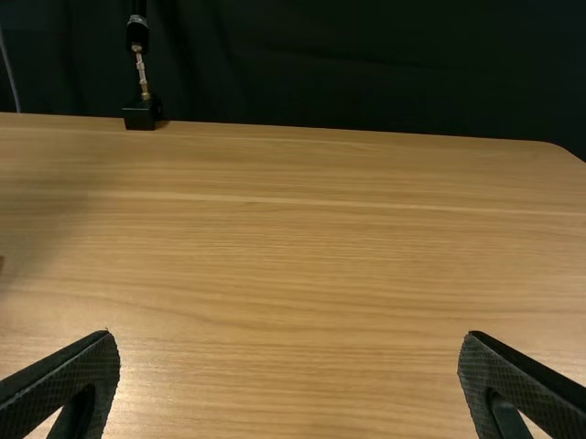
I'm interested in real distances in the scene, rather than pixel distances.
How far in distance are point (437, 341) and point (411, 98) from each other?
521 millimetres

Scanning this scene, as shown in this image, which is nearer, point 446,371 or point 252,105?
point 446,371

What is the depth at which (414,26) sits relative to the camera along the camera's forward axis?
1.962ft

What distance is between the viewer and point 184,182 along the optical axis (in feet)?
1.443

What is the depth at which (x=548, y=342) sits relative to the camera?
274mm

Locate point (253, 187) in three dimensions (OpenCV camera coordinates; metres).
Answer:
(-0.042, -0.042, 0.440)

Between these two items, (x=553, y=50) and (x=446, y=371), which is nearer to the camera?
(x=446, y=371)

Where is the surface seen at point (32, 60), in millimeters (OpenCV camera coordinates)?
(-489, -309, 675)

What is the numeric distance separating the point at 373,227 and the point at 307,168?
0.469ft

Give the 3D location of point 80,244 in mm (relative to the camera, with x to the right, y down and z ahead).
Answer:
(-199, 23, 339)

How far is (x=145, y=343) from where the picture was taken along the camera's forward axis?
25.7cm

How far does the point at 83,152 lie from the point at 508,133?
73.9 centimetres

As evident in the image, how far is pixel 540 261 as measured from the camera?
354mm

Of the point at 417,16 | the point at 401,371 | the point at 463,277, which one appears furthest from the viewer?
the point at 417,16

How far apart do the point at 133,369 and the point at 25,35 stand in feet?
2.350

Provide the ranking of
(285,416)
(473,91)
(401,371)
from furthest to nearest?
(473,91), (401,371), (285,416)

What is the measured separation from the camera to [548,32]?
58.5 cm

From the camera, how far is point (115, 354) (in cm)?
9.5

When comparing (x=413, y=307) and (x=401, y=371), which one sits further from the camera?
(x=413, y=307)

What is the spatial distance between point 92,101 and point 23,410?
782 millimetres

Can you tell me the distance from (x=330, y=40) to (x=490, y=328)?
537mm

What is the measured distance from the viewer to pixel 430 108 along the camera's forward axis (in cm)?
66.8

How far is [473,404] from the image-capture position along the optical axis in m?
0.087
